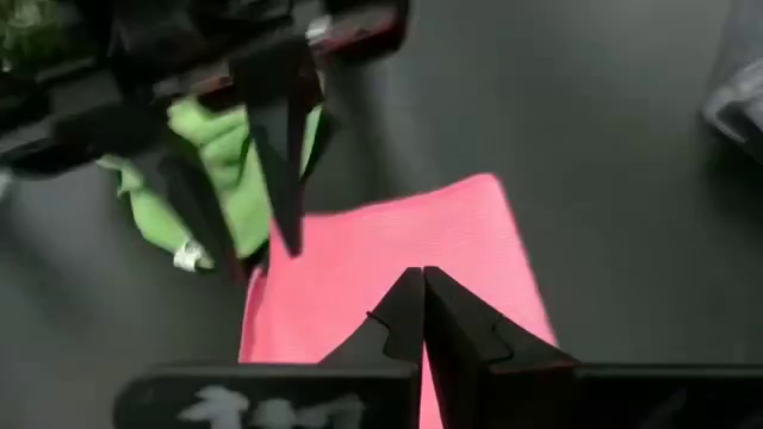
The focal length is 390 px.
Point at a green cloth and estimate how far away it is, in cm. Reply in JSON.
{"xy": [216, 132], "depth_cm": 29.5}
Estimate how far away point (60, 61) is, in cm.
13.4
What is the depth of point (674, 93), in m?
0.248
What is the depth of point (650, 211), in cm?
20.4
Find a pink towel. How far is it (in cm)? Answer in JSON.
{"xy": [446, 228], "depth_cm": 22.9}
